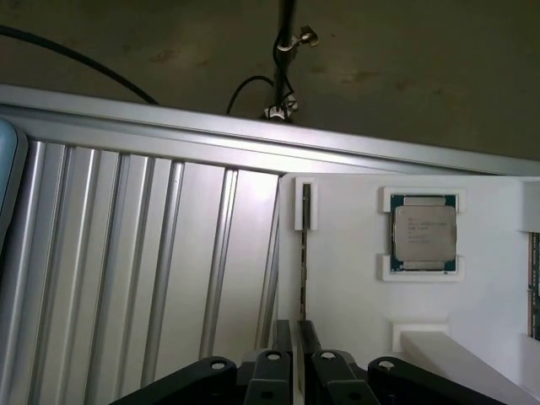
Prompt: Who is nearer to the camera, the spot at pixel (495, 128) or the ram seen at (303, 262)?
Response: ram seen at (303, 262)

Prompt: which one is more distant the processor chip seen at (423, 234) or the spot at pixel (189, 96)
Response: spot at pixel (189, 96)

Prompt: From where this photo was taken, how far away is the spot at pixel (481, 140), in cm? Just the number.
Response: 110.8

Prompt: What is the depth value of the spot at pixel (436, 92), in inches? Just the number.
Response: 44.0

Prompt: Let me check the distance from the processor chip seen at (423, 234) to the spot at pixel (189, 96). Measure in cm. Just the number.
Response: 102.6

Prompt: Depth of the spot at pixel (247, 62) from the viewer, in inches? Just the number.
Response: 43.7

